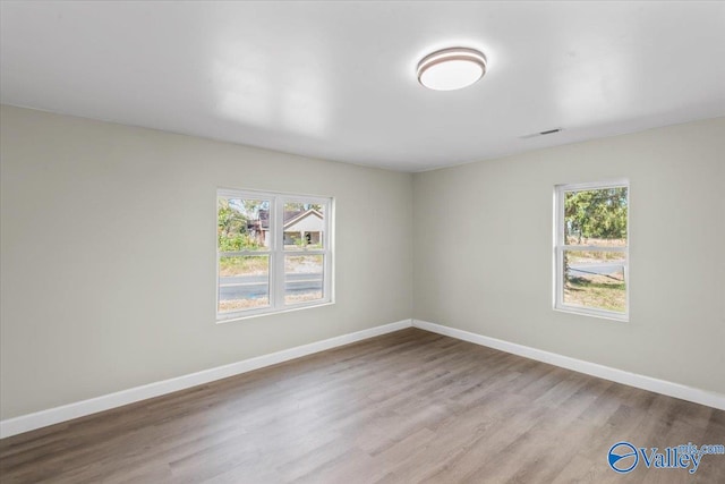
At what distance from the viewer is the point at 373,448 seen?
96.6 inches

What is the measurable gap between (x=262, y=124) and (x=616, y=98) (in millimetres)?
2883

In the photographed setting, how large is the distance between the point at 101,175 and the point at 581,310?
5037 millimetres

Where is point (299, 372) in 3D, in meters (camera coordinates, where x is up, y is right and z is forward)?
(-1.43, -0.69, 3.79)

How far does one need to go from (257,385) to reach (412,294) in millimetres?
2980

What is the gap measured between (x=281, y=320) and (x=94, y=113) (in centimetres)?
270

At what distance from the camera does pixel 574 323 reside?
387cm

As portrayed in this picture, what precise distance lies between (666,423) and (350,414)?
2532 millimetres

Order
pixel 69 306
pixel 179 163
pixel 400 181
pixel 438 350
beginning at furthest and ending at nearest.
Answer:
pixel 400 181, pixel 438 350, pixel 179 163, pixel 69 306

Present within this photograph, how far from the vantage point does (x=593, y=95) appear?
100 inches

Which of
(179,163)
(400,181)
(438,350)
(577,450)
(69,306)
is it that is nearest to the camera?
(577,450)

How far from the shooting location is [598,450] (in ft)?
7.95

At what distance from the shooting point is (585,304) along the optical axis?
3908mm

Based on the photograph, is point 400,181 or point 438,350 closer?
point 438,350

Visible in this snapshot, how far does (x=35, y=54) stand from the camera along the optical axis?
1.96 m

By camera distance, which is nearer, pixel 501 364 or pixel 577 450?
pixel 577 450

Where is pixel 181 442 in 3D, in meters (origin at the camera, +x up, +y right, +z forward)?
(-1.47, -1.32, 2.52)

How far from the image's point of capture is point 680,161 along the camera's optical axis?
3172 millimetres

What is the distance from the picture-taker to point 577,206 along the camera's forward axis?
13.1 ft

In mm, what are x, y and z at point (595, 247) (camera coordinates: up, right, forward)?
(-63, 2572, 3809)

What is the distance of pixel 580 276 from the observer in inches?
156

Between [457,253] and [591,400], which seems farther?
[457,253]

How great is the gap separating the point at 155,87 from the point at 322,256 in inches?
109
